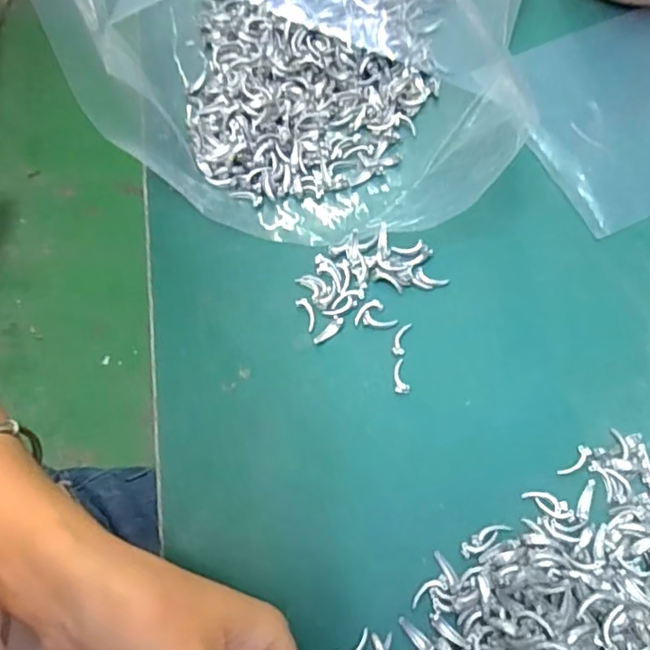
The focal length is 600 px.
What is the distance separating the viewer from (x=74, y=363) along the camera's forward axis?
1.158 metres

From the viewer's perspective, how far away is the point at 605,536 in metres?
0.279

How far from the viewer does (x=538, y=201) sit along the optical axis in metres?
0.366

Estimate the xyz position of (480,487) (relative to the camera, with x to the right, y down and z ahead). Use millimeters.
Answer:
(78, 82, 296)

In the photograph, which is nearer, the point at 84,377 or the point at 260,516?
the point at 260,516

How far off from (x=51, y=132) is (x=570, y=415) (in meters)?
1.434

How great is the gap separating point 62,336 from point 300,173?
0.946 metres

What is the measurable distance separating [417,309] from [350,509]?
4.56 inches

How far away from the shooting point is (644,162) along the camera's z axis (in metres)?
0.375

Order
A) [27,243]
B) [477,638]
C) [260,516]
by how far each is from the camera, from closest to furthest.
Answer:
1. [477,638]
2. [260,516]
3. [27,243]

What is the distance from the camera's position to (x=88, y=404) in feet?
3.670

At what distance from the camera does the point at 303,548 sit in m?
0.292

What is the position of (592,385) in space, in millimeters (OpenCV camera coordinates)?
(144, 33, 315)

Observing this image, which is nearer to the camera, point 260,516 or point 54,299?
point 260,516

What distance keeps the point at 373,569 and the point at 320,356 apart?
0.113 meters

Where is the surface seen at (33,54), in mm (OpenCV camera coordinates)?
(-662, -618, 1432)

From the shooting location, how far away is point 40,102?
4.711 feet

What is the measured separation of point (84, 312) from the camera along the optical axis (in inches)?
46.74

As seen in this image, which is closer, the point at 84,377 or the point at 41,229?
the point at 84,377

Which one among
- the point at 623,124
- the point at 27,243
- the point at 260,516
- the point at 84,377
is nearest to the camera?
the point at 260,516

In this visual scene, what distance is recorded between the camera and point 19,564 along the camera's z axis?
24.1 centimetres

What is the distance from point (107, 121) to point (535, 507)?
0.299m

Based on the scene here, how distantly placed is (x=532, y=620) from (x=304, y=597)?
0.103 meters
